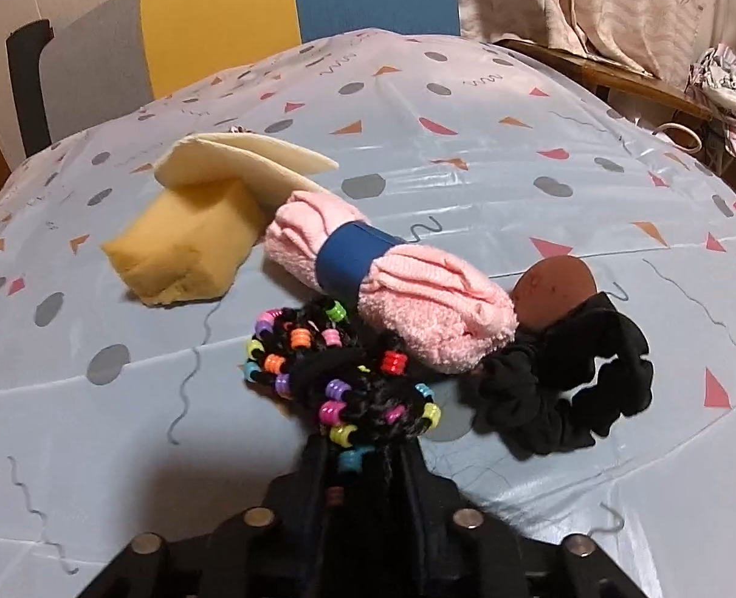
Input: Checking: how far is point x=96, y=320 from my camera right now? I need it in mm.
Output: I'd say 183mm.
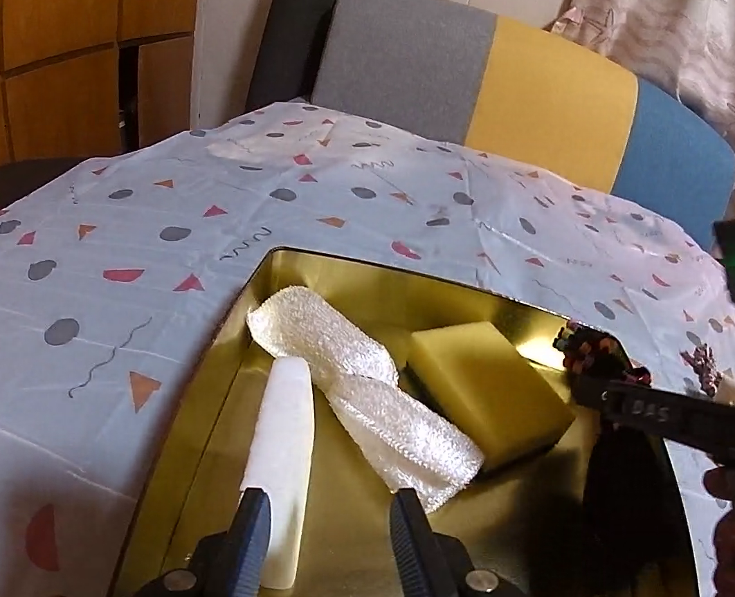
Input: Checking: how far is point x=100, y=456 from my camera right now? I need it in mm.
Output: I'd say 190mm.
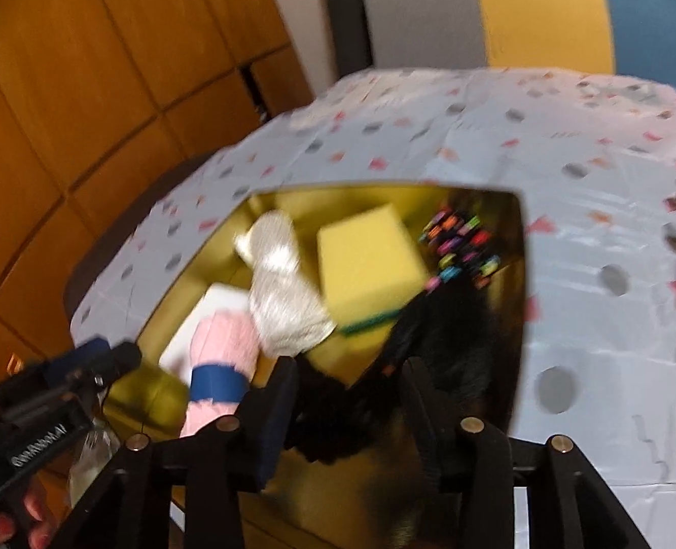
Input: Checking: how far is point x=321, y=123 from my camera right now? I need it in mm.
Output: I'd say 565mm.
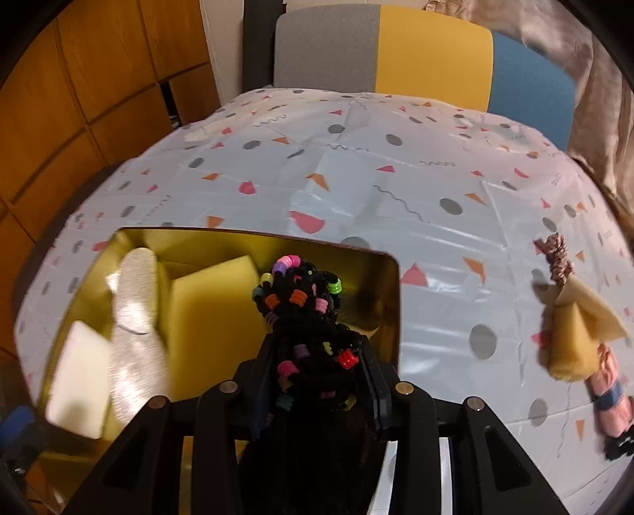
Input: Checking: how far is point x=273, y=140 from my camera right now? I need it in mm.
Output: I'd say 360mm.
